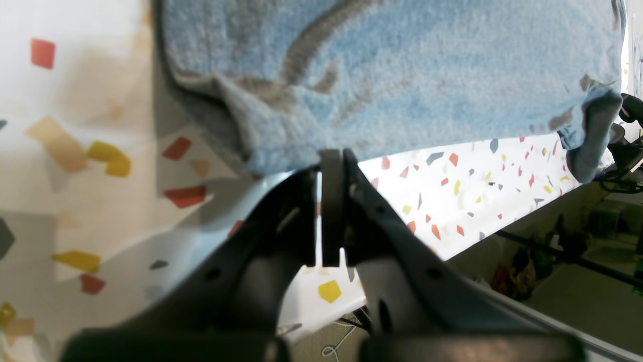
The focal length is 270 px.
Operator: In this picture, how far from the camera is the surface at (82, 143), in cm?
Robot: Looking through the camera, the surface at (82, 143) is about 9 cm away.
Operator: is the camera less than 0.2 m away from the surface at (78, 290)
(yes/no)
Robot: Yes
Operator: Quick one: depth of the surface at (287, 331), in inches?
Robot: In camera coordinates, the surface at (287, 331) has a depth of 5 in.
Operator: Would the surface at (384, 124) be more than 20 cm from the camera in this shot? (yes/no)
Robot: No
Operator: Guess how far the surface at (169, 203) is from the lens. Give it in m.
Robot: The camera sees the surface at (169, 203) at a depth of 0.10 m.
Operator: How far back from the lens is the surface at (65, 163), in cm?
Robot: The surface at (65, 163) is at a depth of 8 cm.
